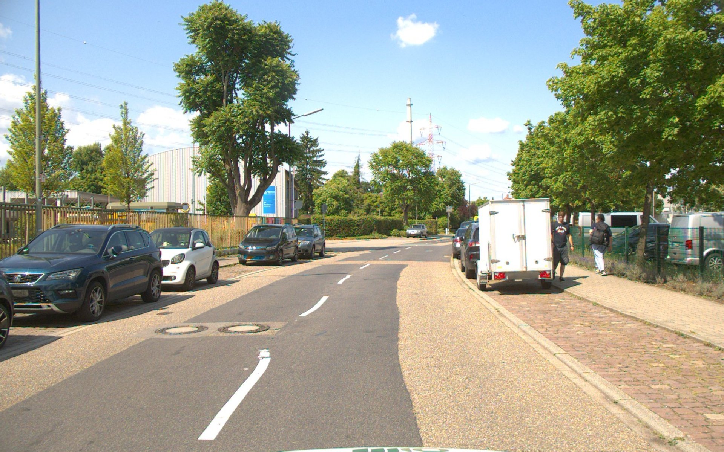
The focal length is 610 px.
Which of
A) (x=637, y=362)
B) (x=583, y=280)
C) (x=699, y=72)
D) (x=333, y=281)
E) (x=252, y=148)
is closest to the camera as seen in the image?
(x=637, y=362)

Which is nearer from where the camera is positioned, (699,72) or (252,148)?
(699,72)

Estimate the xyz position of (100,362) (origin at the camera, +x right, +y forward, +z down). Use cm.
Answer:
(-306, 697, 153)

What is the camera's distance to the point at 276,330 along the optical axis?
897 cm

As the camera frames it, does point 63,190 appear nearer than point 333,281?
No

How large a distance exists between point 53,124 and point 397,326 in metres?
13.7

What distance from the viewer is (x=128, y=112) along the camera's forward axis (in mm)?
24112

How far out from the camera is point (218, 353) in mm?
7453

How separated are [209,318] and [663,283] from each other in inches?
442

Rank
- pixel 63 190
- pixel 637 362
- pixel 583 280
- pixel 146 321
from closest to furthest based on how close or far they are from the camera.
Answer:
1. pixel 637 362
2. pixel 146 321
3. pixel 583 280
4. pixel 63 190

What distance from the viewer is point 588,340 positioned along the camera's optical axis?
841cm

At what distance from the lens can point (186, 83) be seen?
34.8 meters

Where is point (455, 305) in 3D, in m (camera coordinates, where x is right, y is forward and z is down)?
(1.73, 12.04, 1.57)

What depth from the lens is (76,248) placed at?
481 inches

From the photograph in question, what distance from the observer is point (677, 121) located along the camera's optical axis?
47.2 ft

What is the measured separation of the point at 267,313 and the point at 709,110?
9.83m

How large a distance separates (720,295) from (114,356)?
10.7 metres

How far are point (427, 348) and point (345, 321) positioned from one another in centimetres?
248

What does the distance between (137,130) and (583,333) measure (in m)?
20.3

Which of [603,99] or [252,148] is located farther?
[252,148]

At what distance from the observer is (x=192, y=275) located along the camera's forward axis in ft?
51.2

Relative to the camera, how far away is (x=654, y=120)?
12.9m

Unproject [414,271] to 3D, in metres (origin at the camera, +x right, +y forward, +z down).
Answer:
(1.64, 21.22, 1.63)
